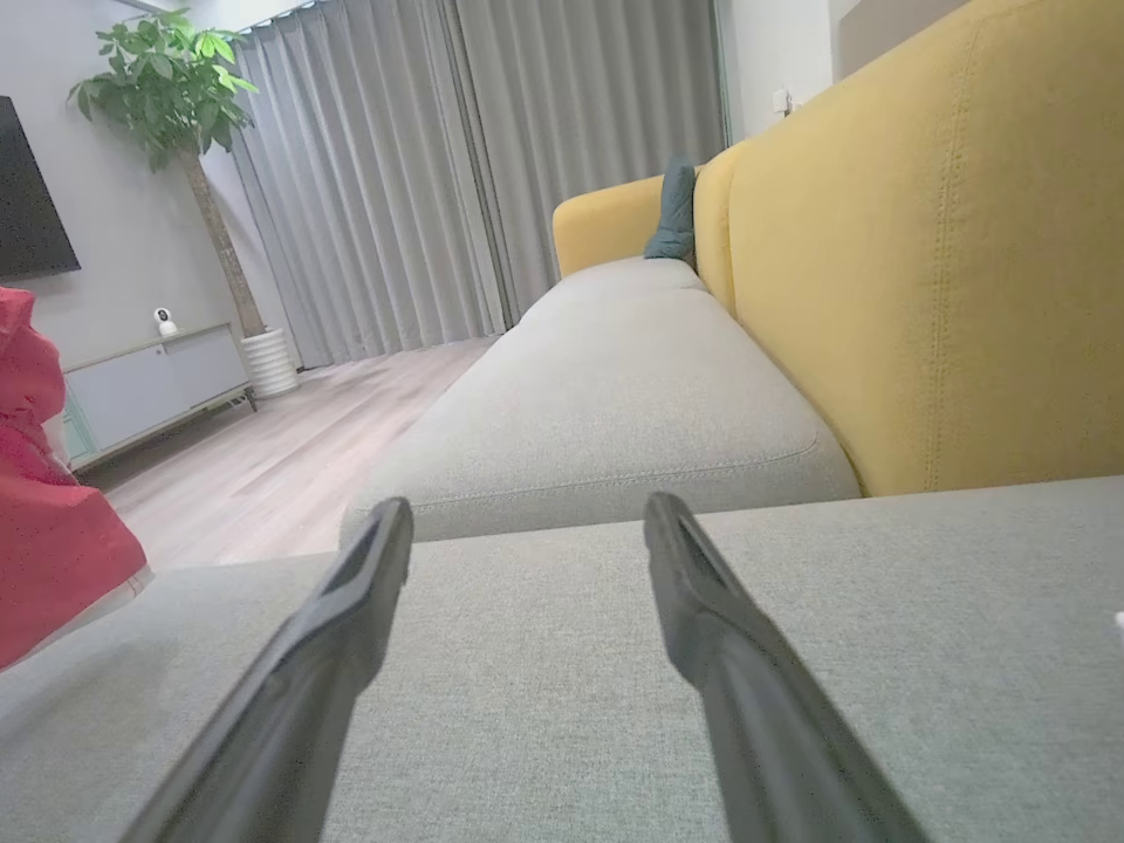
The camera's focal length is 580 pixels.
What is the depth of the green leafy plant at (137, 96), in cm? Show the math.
True span ≈ 74.5 cm
Opposite edges: (81, 111), (230, 72)
Span in pixels = √((230 - 81)² + (111 - 72)²) = 154 px
Depth = focal length · true span / span in pixels = 580 · 74.5 / 154 = 280.6 cm
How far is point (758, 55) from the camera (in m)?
2.215
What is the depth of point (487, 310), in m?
3.762
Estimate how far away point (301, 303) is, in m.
3.992
